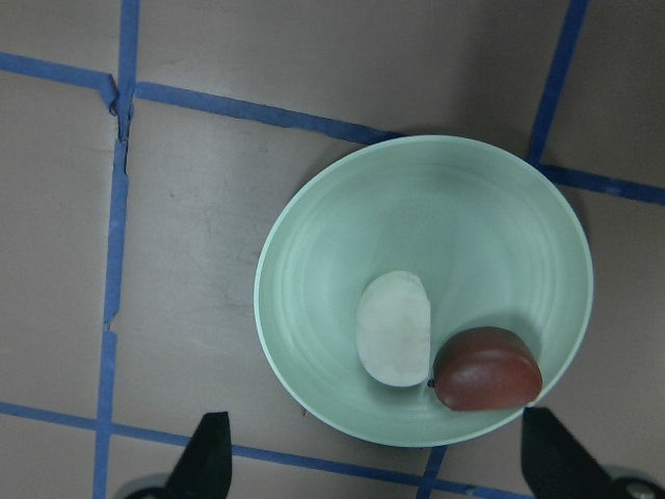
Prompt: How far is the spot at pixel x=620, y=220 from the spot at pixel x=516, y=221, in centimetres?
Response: 6.7 centimetres

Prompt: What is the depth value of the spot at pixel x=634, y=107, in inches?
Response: 10.8 inches

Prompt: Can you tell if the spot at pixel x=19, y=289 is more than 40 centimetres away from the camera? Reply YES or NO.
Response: NO

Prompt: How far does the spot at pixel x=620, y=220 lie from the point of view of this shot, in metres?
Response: 0.296 metres

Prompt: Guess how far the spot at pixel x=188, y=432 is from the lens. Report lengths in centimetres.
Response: 35.1 centimetres

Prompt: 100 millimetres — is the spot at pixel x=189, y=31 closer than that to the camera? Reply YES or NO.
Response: NO

